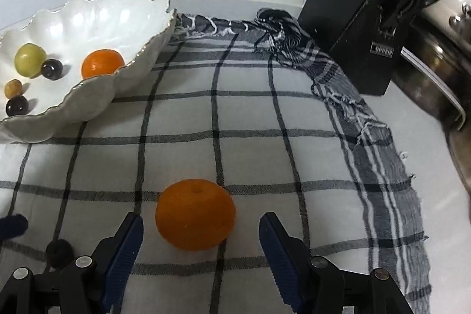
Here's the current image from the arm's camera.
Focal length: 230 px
- If you stood behind the camera looking the way it points, which hand would be on the side of the green fruit at pixel (29, 58): left or right?
- left
- If a photographer sorted just the green fruit at pixel (29, 58) and the orange at pixel (194, 210) into near and far layers, would the green fruit at pixel (29, 58) go in the foreground or the background?
- the background
- If the camera were centred on the green fruit at pixel (29, 58) and should pan to centre the orange at pixel (194, 210), which pan direction would be an error, left or right?
- left
